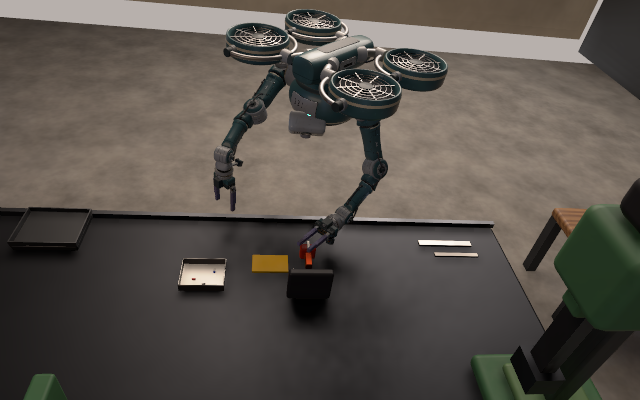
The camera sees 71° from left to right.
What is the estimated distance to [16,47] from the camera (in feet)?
14.663

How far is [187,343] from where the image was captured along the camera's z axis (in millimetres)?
1370

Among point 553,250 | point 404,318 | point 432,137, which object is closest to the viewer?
point 404,318

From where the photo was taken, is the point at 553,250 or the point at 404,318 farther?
the point at 553,250

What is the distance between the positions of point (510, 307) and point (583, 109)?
4.096 m

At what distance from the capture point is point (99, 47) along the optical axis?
467.7cm

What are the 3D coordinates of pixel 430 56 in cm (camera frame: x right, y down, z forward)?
(42.5, -55.2, 174.1)

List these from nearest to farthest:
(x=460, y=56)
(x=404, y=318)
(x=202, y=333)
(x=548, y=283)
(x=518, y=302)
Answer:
(x=202, y=333) → (x=404, y=318) → (x=518, y=302) → (x=548, y=283) → (x=460, y=56)

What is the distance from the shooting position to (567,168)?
3.894 meters

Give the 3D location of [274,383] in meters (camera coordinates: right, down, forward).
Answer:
(-0.131, 0.529, 1.305)

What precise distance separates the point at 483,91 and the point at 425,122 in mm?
1127

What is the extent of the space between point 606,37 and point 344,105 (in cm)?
588.5

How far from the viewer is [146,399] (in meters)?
1.230

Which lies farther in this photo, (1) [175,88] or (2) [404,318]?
(1) [175,88]

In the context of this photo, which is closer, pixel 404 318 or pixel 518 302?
pixel 404 318

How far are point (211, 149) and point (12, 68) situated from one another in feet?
7.281

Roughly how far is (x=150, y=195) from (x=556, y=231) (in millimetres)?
2571

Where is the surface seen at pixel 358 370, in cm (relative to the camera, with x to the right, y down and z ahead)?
(11.6, 51.4, 136.5)

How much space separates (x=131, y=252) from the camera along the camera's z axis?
1616mm

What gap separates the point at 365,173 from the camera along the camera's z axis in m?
1.753

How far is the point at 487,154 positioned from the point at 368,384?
3048 millimetres

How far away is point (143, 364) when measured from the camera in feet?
4.279

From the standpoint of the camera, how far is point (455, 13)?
20.563ft
